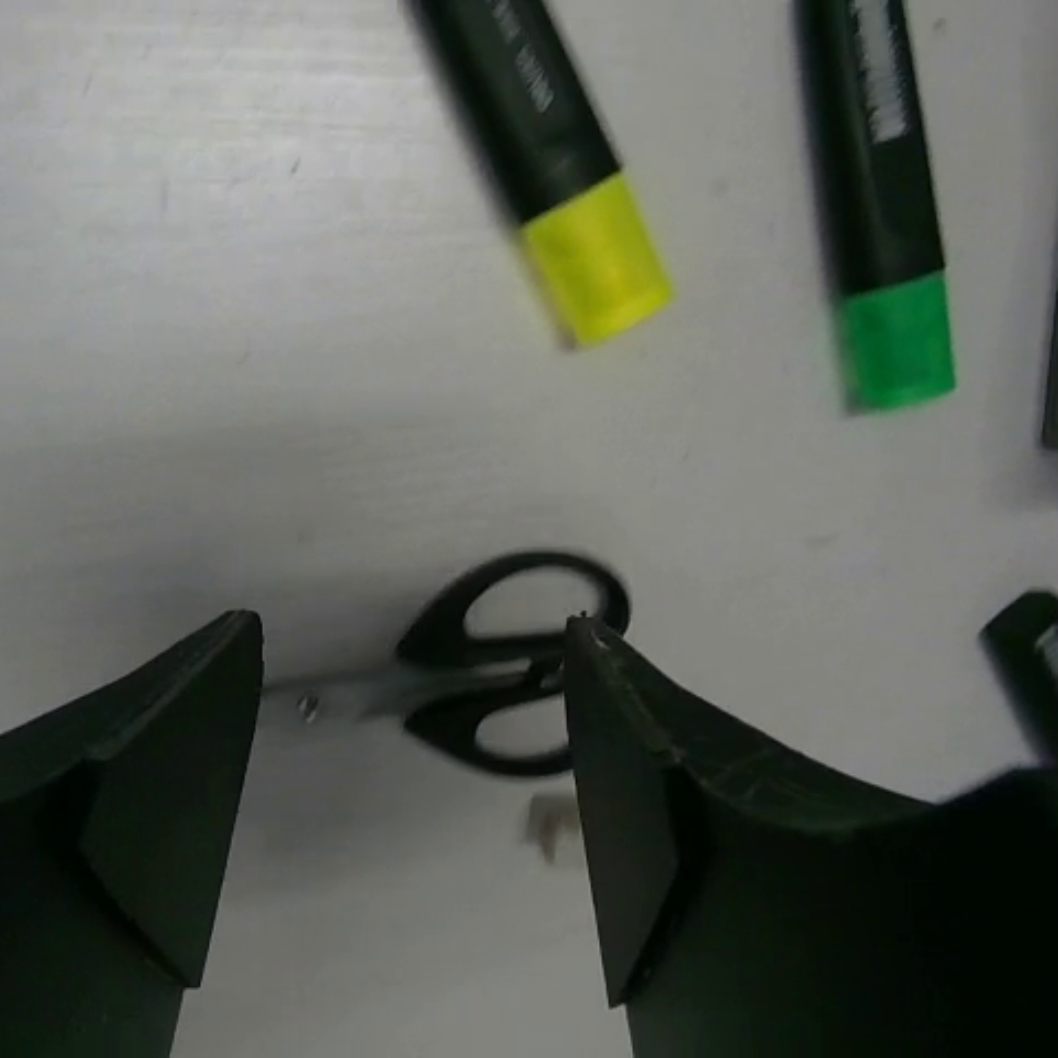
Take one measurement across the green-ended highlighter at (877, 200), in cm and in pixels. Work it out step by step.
Real size ≈ 2.5 cm
Edges: (826, 207), (933, 193)
Size in pixels = sqrt((933 - 826)^2 + (207 - 193)^2) = 108 px
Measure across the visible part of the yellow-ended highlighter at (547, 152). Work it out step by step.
Real size ≈ 2.5 cm
Edges: (497, 175), (602, 128)
Size in pixels = sqrt((602 - 497)^2 + (175 - 128)^2) = 115 px
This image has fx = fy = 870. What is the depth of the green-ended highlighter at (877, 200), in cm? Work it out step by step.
Distance from the camera = focal length * real size / size in pixels = 870 * 2.5 / 108 = 20.1 cm
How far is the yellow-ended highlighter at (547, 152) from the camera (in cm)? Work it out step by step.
Distance from the camera = focal length * real size / size in pixels = 870 * 2.5 / 115 = 18.9 cm
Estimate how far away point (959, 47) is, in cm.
21.8
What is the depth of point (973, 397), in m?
0.246
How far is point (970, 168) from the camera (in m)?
0.228
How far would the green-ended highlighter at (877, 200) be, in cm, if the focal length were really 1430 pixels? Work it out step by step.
Distance from the camera = focal length * real size / size in pixels = 1430 * 2.5 / 108 = 33.1 cm
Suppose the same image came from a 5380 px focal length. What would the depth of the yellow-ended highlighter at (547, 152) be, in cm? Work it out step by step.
Distance from the camera = focal length * real size / size in pixels = 5380 * 2.5 / 115 = 117.0 cm
